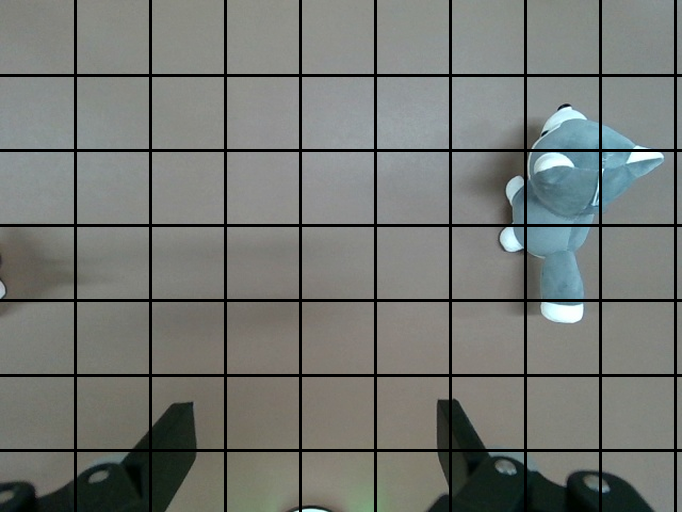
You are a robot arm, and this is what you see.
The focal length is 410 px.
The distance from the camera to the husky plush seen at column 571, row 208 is 49.5 cm.
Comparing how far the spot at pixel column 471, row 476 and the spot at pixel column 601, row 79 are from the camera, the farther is the spot at pixel column 601, row 79.
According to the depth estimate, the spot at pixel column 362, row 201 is 61.5 cm from the camera.
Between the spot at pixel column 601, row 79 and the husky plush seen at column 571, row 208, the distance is 23.9 cm.
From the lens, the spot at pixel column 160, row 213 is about 61.2 cm away.
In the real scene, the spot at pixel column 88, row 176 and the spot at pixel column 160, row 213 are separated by 11.5 cm, point to point.
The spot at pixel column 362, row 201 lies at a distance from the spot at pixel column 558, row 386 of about 44.5 cm.
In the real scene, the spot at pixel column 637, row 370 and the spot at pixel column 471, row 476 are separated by 73.6 cm, point to point.
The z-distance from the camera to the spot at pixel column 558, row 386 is 67.5 cm.
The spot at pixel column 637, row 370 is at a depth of 67.2 cm.
